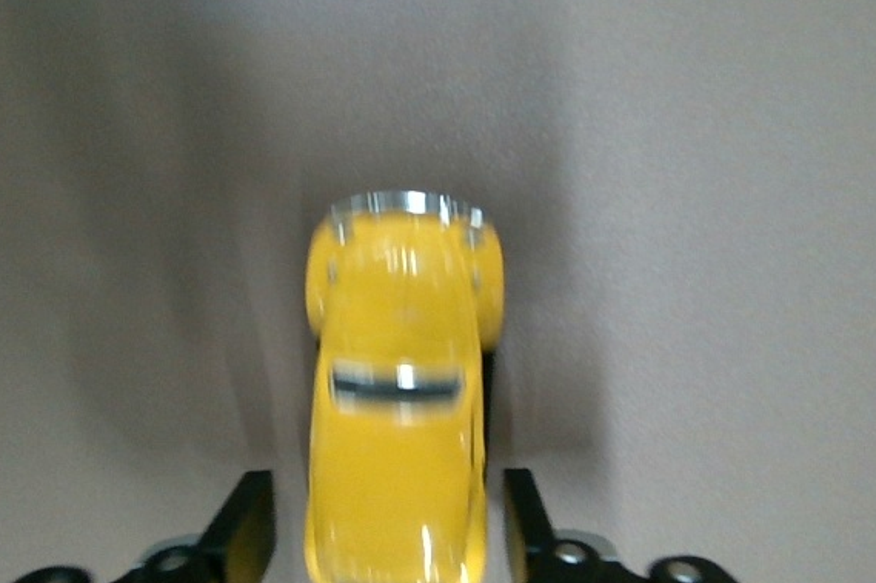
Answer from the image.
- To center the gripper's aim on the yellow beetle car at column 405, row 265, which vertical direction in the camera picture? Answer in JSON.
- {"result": "up"}
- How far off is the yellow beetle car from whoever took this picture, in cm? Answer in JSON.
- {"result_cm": 13.1}
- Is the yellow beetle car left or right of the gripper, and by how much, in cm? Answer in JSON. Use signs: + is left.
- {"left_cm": -0.6}
